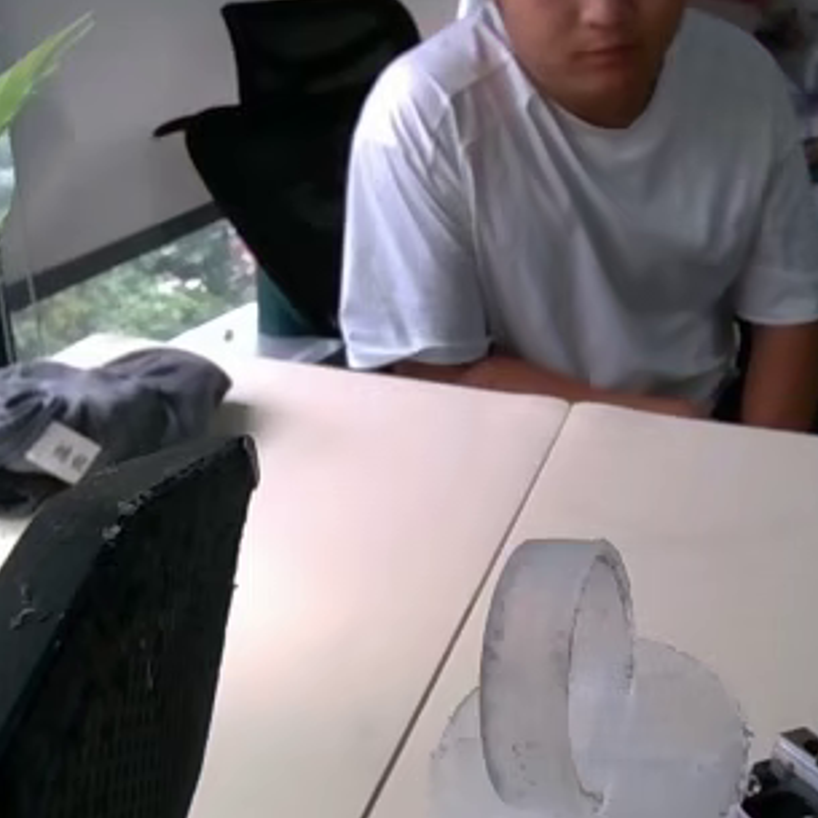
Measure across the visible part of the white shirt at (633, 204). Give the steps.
True size ≈ 46.1 cm
Edge pixels: (348, 188), (814, 215)
Apparent size = sqrt((814 - 348)^2 + (215 - 188)^2) = 467 px
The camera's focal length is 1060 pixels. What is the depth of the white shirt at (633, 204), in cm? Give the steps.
Distance = focal length * true size / apparent size = 1060 * 46.1 / 467 = 104.6 cm
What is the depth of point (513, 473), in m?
0.647
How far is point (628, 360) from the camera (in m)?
1.046
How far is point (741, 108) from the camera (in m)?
0.998
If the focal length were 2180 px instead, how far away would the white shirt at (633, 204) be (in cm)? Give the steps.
Distance = focal length * true size / apparent size = 2180 * 46.1 / 467 = 215.2 cm
